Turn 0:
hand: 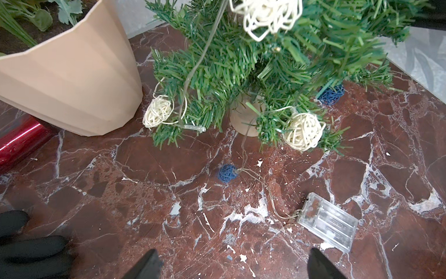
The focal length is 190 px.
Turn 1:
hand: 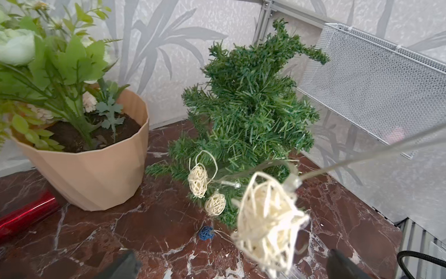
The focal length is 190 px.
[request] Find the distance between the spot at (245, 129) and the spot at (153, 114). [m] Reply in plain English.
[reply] About 0.490 metres, straight-line.
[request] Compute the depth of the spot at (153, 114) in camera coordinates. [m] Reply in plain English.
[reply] Depth: 0.655 metres.
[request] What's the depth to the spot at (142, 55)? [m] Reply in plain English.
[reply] I'd estimate 0.536 metres.
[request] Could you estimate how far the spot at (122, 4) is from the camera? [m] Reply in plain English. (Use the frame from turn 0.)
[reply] The depth is 0.449 metres.
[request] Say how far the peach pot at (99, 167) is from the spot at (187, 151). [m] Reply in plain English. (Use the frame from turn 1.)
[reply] That's roughly 0.141 metres.
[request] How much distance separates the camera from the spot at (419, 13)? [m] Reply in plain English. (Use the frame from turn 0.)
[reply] Depth: 0.157 metres.
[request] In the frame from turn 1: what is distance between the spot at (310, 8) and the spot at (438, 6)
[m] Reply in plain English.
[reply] Straight line: 0.306 metres.
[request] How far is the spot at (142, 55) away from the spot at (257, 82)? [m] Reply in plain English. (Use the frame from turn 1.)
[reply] They're about 0.396 metres apart.
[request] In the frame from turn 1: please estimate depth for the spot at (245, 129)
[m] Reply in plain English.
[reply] Maybe 0.242 metres.
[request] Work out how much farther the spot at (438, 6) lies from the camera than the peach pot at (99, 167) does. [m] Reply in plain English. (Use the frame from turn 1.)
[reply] by 0.114 metres
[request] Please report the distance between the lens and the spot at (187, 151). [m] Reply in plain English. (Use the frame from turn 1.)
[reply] Roughly 0.318 metres.
